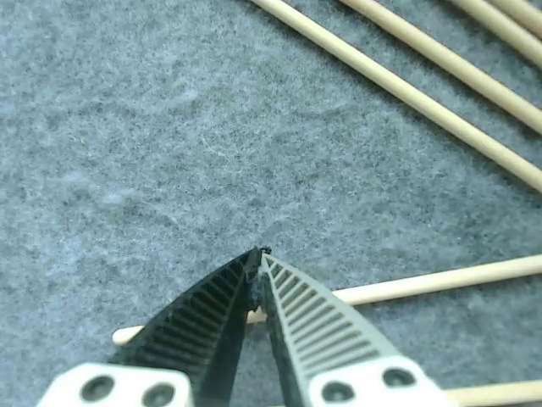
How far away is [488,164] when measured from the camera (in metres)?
0.128

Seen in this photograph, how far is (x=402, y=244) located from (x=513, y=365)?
51 millimetres

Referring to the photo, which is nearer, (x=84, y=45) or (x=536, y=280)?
(x=536, y=280)

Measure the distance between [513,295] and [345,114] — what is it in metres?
0.081

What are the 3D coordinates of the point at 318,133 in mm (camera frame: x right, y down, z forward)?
(17, -24, 135)

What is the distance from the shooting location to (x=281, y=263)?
11.6 centimetres

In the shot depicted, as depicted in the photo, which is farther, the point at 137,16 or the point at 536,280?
the point at 137,16

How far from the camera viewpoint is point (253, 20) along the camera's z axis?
141mm

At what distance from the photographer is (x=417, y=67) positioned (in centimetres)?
13.4

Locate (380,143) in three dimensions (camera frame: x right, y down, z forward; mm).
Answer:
(38, -20, 132)

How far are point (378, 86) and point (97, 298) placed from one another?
0.125 m

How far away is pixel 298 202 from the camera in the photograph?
0.133m

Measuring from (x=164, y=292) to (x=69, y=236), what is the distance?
0.042 metres

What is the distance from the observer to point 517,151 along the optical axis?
5.04 inches

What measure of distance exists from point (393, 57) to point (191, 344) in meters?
0.114

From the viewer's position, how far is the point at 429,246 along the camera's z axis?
12.8 centimetres

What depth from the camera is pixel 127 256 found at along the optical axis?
138 mm

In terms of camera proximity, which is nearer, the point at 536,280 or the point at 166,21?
the point at 536,280

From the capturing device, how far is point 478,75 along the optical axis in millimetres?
128

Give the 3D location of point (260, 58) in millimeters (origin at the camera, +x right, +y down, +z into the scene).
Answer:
(-4, -52, 140)
